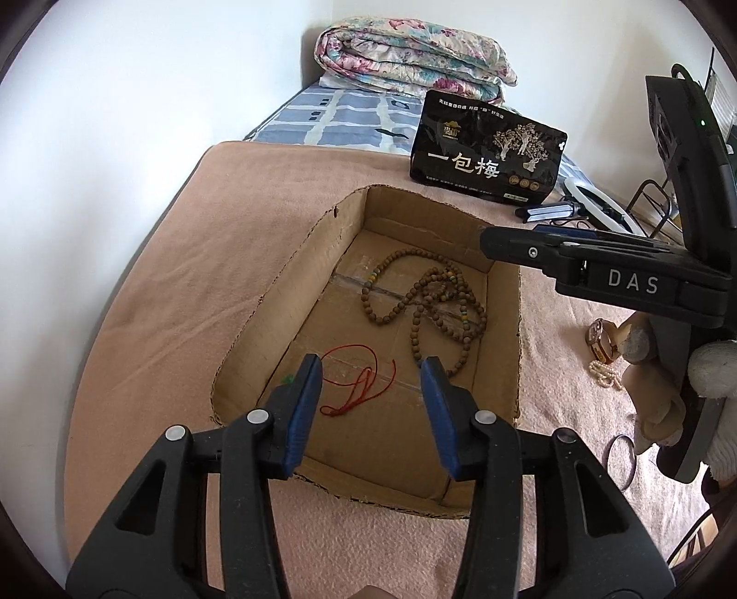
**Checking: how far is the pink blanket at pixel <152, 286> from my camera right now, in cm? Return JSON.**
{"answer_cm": 23.8}

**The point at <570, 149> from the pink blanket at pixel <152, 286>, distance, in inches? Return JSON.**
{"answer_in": 81.0}

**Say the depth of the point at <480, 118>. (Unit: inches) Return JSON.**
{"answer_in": 12.8}

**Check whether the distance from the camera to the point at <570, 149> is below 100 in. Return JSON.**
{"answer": true}

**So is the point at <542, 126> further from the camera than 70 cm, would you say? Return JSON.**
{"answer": false}

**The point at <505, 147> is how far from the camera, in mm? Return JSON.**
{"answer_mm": 347}

